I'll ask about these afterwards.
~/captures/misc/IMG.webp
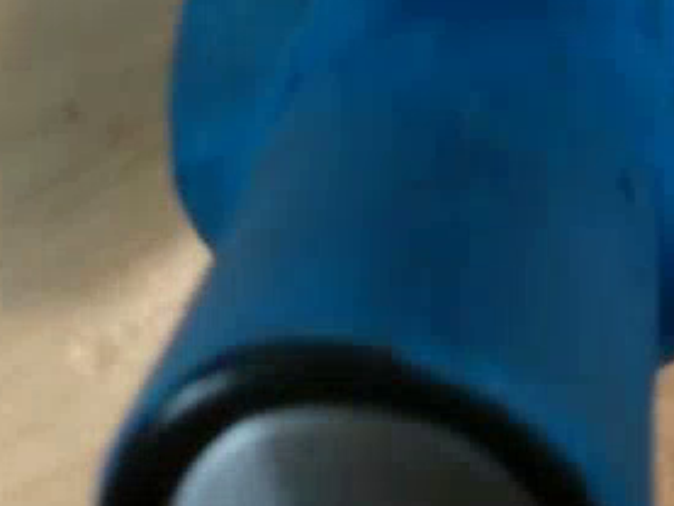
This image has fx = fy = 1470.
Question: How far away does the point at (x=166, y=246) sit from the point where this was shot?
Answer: Depth: 4.9 inches.

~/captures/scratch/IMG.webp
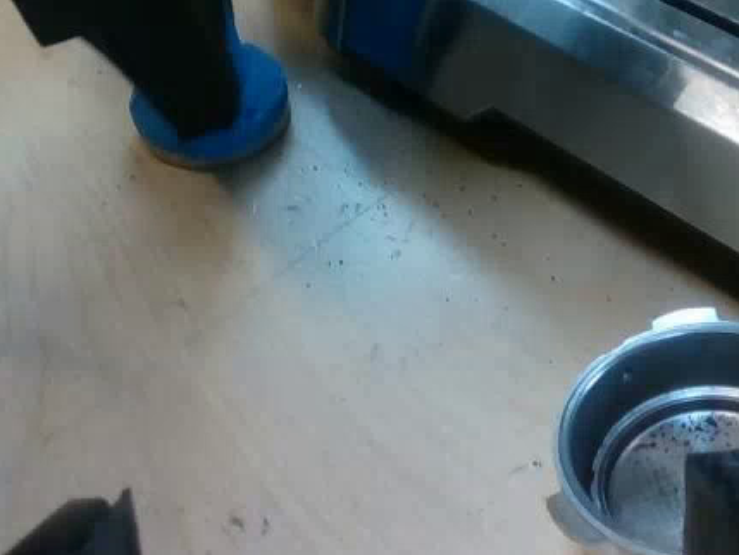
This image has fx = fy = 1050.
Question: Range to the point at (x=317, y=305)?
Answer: Its depth is about 11.3 inches.

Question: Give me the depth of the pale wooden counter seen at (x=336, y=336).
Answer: It's 11.0 inches away.

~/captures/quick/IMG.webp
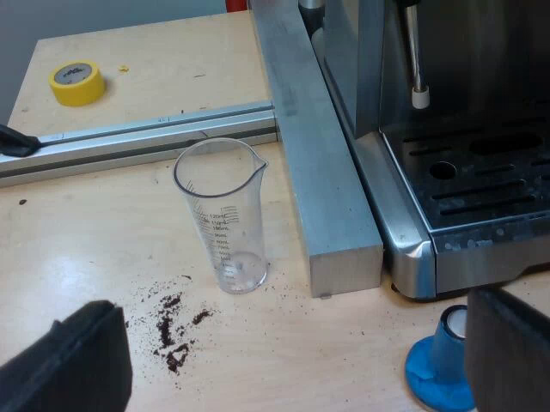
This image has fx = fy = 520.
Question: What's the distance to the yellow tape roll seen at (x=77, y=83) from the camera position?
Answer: It's roughly 22.1 inches from the lens.

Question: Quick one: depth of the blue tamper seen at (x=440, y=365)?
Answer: About 11.8 inches.

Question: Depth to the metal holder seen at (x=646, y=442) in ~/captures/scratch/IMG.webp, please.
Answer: The camera is 9.1 inches from the metal holder seen at (x=646, y=442) in ~/captures/scratch/IMG.webp.

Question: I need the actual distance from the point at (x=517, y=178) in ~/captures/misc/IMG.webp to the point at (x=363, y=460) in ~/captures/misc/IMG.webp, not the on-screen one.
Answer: approx 0.8 inches

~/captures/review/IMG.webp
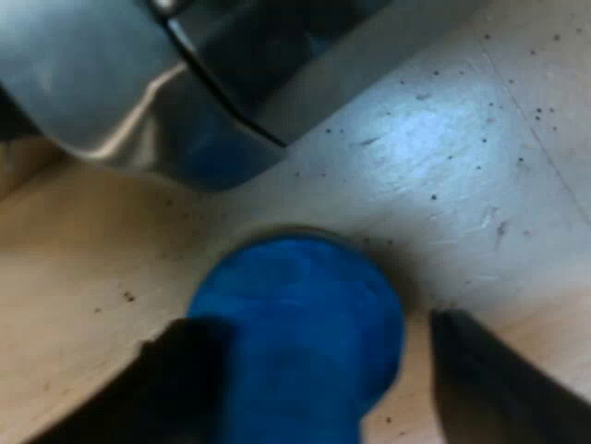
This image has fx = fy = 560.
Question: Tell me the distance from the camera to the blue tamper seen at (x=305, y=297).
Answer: It's 4.3 inches away.

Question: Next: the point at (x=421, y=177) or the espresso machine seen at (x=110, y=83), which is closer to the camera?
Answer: That's the espresso machine seen at (x=110, y=83).

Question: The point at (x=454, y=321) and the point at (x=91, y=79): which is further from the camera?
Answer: The more distant is the point at (x=454, y=321).

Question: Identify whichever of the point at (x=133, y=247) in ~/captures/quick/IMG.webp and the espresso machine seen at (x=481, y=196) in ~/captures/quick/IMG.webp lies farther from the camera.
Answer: Farther: the point at (x=133, y=247) in ~/captures/quick/IMG.webp

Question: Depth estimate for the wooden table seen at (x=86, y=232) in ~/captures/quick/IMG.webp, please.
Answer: Close to 17.4 inches.

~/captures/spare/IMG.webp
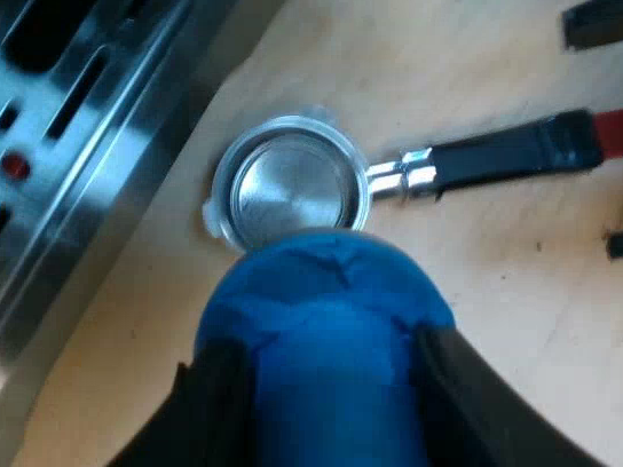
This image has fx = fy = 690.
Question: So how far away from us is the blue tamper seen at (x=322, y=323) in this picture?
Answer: 4.4 inches or so.

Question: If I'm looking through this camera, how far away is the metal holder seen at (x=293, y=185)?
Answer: Roughly 11.1 inches.

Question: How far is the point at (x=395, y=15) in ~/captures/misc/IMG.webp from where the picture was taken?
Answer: The camera is 3.7 inches from the point at (x=395, y=15) in ~/captures/misc/IMG.webp.

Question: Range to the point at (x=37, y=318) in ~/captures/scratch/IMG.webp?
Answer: Depth: 11.6 inches.

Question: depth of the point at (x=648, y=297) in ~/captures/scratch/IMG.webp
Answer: Maybe 10.9 inches.

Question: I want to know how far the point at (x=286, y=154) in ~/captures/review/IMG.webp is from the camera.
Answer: Looks like 4.8 inches.

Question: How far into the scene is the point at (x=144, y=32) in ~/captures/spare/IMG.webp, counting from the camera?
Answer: Approximately 9.6 inches.

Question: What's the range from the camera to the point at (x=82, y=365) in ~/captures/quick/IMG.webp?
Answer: It's roughly 3.7 inches from the lens.

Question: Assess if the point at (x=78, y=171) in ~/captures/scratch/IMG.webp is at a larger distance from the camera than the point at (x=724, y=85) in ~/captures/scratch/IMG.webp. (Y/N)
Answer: Y

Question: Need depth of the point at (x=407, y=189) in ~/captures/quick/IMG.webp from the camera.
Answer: About 14.5 inches from the camera.

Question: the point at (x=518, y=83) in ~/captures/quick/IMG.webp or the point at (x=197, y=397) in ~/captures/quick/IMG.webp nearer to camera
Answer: That's the point at (x=197, y=397) in ~/captures/quick/IMG.webp.

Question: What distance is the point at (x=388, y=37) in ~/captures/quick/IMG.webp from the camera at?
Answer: Close to 14.3 inches.

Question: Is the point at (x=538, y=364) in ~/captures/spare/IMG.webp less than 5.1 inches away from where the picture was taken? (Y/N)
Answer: N

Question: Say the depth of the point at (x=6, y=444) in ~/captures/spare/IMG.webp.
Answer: 10.2 inches, roughly.

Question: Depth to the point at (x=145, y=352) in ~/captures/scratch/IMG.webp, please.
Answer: I'd estimate 11.1 inches.

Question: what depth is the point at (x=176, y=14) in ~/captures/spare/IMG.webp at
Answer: Roughly 9.7 inches from the viewpoint.

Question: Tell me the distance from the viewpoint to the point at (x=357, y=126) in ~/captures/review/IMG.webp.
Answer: About 4.8 inches from the camera.

